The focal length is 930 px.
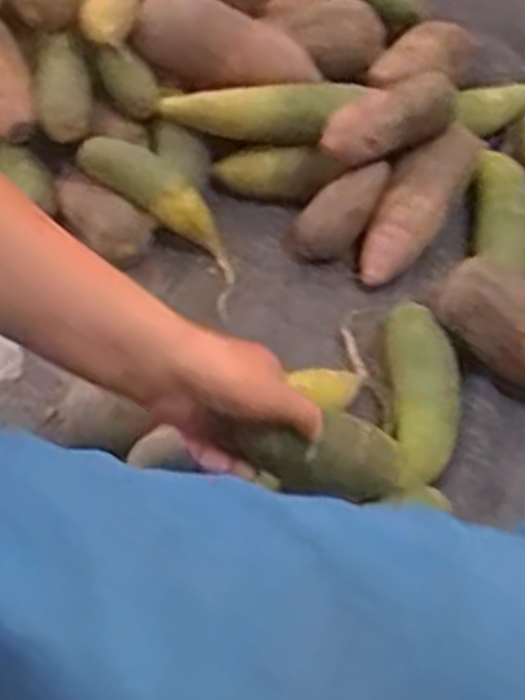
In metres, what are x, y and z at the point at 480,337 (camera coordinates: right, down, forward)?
(0.183, -0.011, 0.779)

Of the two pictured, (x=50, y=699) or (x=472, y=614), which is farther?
(x=50, y=699)

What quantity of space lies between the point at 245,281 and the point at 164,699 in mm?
680

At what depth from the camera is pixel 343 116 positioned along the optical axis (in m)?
0.867

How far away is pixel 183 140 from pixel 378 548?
724 millimetres

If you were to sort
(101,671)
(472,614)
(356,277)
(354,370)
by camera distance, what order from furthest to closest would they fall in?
(356,277) → (354,370) → (101,671) → (472,614)

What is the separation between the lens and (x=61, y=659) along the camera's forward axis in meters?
0.241

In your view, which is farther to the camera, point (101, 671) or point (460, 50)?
point (460, 50)

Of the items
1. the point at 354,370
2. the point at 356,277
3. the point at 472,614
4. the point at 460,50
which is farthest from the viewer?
the point at 460,50

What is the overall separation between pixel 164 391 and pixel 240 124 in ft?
1.610

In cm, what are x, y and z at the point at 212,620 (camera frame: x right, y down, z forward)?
(-1.2, 6.6, 23.2)

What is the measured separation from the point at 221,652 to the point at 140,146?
0.715 metres

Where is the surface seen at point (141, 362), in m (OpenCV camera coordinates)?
(-0.063, 0.006, 0.489)

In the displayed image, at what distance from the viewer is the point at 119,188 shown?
0.885 meters

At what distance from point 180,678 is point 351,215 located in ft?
2.237

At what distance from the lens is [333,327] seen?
84.9cm

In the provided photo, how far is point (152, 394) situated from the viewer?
0.507m

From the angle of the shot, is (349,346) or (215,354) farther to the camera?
(349,346)

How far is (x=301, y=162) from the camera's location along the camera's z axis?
2.948 feet

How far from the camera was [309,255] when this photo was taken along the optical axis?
35.50 inches

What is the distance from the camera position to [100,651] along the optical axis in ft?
0.782

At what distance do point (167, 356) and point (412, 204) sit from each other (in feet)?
1.540

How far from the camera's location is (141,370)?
0.494 meters
